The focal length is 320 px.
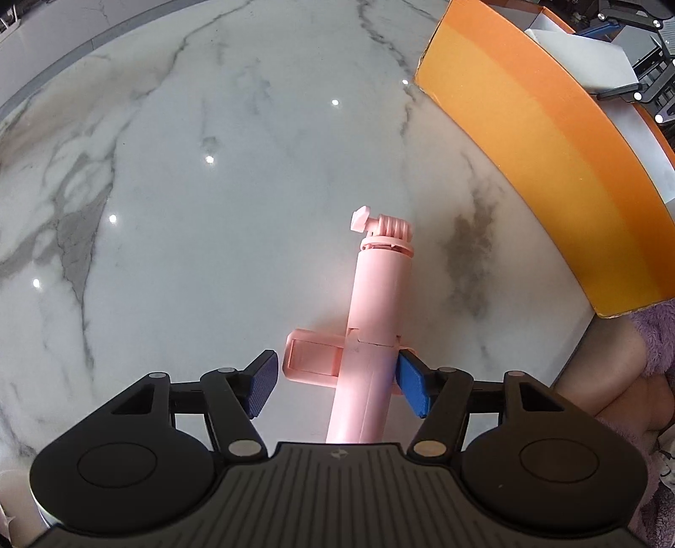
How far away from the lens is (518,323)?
0.20 metres

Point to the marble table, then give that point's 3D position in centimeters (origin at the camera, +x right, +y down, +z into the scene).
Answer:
[190, 148], at (-10.8, -9.7, 19.8)

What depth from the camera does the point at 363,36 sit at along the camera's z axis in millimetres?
271

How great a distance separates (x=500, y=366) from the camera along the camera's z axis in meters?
0.19

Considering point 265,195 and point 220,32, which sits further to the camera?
point 220,32

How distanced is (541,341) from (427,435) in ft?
0.64

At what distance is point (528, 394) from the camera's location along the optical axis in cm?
7.8

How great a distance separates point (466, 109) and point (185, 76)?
253 millimetres

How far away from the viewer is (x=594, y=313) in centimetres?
22.4

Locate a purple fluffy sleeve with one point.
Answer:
(657, 337)

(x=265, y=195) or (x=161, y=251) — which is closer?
(x=161, y=251)

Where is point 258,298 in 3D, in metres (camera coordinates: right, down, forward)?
(-0.046, 0.010, 0.178)

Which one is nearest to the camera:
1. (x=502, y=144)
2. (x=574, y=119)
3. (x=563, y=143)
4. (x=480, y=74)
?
(x=574, y=119)

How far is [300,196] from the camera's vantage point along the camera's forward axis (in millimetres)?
200

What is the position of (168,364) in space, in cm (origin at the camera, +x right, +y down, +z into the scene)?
(-9.8, 4.8, 15.8)

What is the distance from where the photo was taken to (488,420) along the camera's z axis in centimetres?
17.7

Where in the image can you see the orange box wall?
[527, 139]

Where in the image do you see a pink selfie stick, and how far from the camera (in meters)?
[381, 295], 0.140 meters

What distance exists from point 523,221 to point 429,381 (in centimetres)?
19.8

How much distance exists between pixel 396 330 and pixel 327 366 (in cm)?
3.7

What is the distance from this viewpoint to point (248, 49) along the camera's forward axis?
23.8cm
